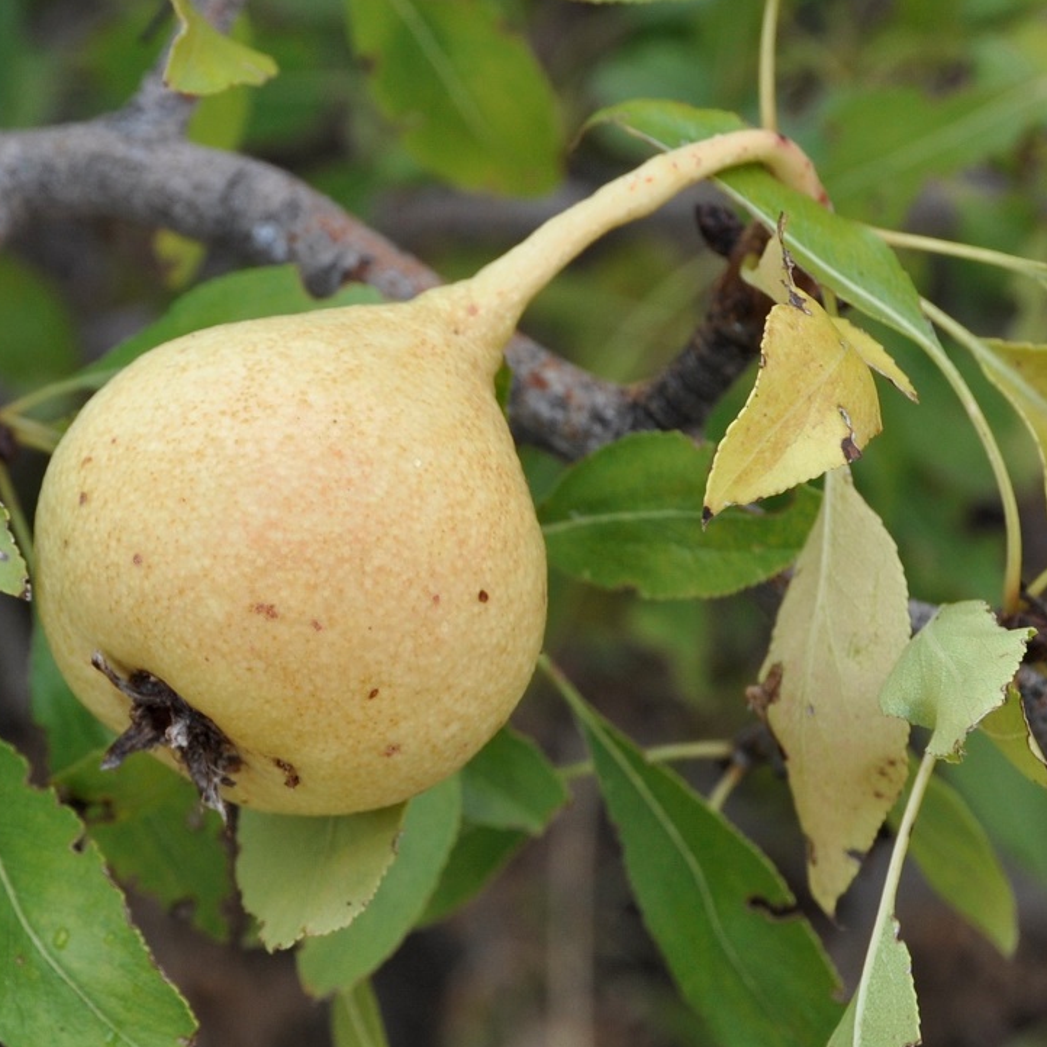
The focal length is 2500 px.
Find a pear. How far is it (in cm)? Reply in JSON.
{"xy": [318, 532], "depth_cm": 12.7}
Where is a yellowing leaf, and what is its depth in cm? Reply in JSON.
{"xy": [841, 686], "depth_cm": 13.9}
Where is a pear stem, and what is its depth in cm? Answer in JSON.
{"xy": [606, 213], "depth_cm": 14.3}
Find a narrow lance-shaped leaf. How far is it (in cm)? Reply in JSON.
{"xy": [23, 909], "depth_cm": 14.3}
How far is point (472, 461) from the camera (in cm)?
13.3
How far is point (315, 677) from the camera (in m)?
0.127
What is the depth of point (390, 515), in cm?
12.8
